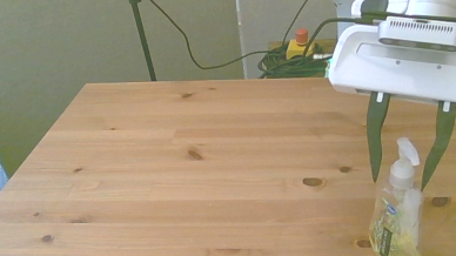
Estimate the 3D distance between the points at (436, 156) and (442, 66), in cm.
9.9
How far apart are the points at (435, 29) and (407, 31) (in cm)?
3.0
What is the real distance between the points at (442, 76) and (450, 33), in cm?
5.3
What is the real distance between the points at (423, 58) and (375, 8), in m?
0.078
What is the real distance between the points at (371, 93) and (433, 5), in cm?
11.5
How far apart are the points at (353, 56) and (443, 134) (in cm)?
13.3
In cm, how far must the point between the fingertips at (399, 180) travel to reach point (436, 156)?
4.8
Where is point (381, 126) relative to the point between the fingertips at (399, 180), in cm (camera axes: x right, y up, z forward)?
-1.8, 5.9, 0.8
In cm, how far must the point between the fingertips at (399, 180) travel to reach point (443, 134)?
6.9
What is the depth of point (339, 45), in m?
0.537
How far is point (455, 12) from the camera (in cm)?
49.9
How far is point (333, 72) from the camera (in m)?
0.535
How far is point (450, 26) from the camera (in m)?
0.498
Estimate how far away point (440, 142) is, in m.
0.492
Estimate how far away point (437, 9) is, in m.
0.494
